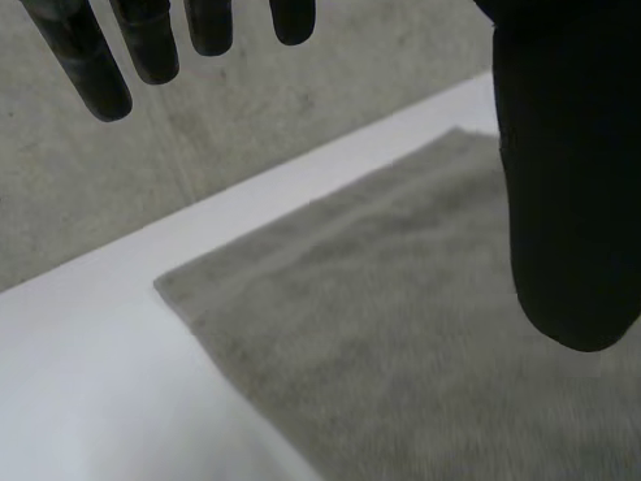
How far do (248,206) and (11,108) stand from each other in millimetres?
285

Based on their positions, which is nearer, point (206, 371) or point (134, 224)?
point (206, 371)

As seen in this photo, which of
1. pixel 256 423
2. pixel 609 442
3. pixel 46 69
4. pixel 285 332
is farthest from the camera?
pixel 46 69

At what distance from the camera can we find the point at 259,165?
0.736m

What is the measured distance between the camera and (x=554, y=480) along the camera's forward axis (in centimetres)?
20.6

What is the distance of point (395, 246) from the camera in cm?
40.4

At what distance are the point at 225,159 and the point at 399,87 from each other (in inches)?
12.87

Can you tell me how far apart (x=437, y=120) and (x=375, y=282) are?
44.8 cm

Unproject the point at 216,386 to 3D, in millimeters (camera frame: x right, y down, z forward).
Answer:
(-66, 92, 321)

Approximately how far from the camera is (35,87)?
56.4 cm

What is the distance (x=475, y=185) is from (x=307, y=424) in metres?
0.282

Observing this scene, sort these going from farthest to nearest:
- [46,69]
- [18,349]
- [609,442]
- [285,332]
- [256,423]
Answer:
[46,69], [18,349], [285,332], [256,423], [609,442]

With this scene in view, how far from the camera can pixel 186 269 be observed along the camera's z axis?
48.1 centimetres

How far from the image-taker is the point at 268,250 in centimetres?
46.6

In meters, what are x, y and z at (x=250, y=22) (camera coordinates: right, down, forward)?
(-0.095, -0.293, 0.680)

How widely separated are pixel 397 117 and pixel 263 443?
0.644 m

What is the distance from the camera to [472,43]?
0.908 m

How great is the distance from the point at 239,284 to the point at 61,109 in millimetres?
341

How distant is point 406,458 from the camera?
234 mm

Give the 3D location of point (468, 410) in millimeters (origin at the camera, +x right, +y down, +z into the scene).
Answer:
(72, 82, 249)

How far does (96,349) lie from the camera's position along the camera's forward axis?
408 mm

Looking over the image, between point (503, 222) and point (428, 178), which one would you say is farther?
point (428, 178)
